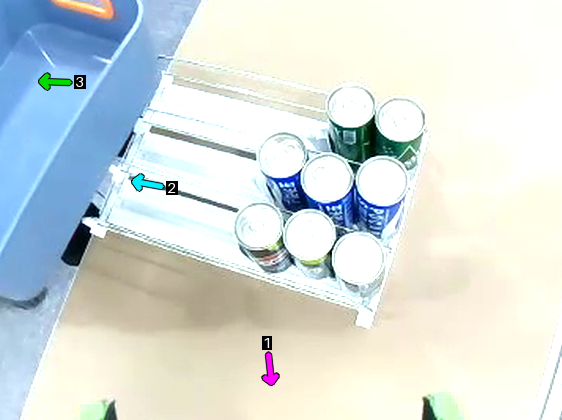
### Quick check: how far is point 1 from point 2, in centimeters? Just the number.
31.7

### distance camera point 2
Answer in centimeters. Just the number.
73.5

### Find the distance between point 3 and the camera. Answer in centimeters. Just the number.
57.2

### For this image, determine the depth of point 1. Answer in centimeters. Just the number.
63.8

